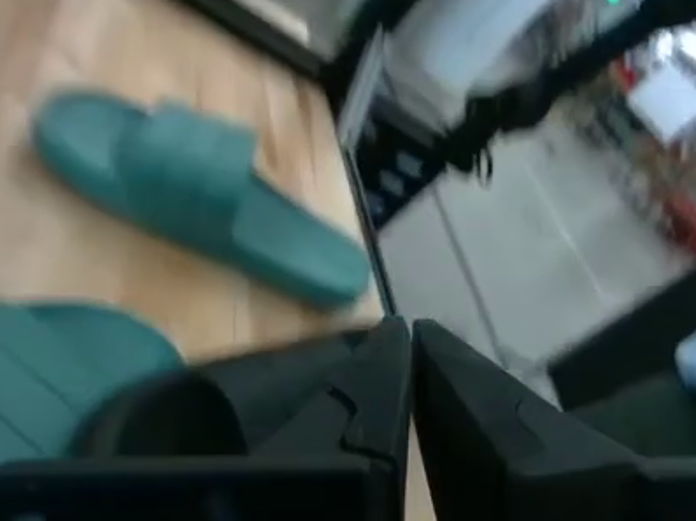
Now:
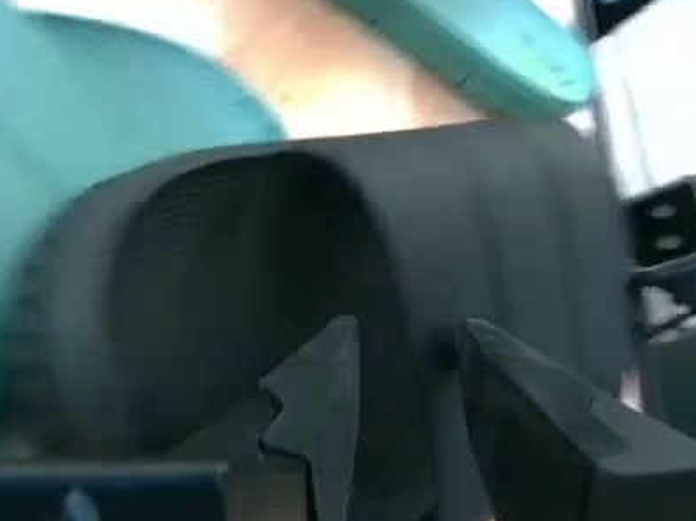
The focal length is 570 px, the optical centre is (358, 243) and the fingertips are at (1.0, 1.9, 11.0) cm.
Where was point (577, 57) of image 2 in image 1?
[358, 259]
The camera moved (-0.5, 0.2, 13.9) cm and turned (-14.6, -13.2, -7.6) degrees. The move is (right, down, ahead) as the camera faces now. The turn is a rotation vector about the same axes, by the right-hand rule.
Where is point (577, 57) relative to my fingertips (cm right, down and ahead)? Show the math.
Match in image 1: (358, 259)
Lens distortion: small
Corrected for the turn = (358, 259) rotated by (14.6, 13.2, 7.6) degrees = (502, 119)
Disparity in x = 502 - 577 = -75 px
Pixels from centre = 502 - 358 = 144 px
Depth = (focal length * move right - pixels from centre * move ahead) / disparity = (570 * (-0.5) - 144 * 13.9) / (-75) = (-285 - 2001.6) / (-75) = -2286.6 / (-75) = 30.5 cm
Right of the camera = (x - centre x) * depth / focal length = (577 - 358) * 30.5 / 570 = 11.7 cm
Down from the camera = (y - centre y) * depth / focal length = (57 - 243) * 30.5 / 570 = -10.0 cm
From the fingertips = (right, down, depth) - fingertips = (11.7, -10.0, 30.5) - (1.0, 1.9, 11.0) = (10.7, -11.9, 19.5) cm
Is that point where the fingertips would close? no
